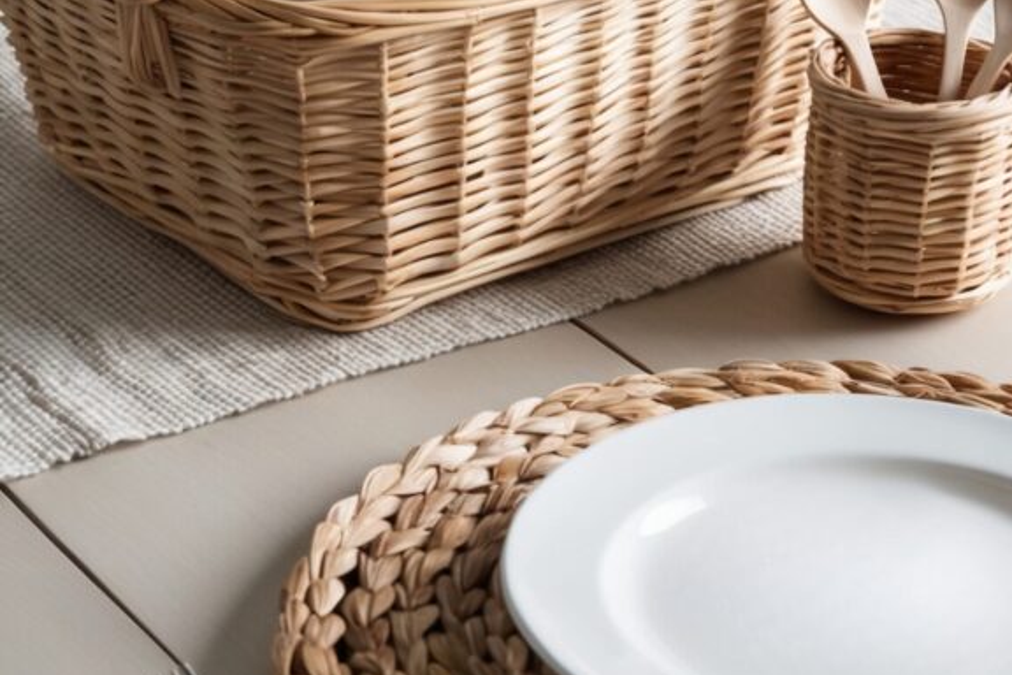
Prompt: How much is the distance from point (151, 630) to the small wicker cup at (912, 180)?
Response: The straight-line distance between point (151, 630) and the small wicker cup at (912, 180) is 0.39 metres.

Prompt: Is the small wicker cup less than 2.1 metres away from where the picture was taken? Answer yes or no.
Response: yes

Prompt: From the camera, how far is point (118, 595)?
Response: The camera is separated from point (118, 595) by 1.44 metres.

Prompt: Estimate the distance between the camera and point (151, 630).
Response: The range from the camera to point (151, 630) is 1.42 metres.

Prompt: How far is point (174, 442) from me, looking through this camera?
Response: The distance between the lens and point (174, 442) is 1.52 metres.

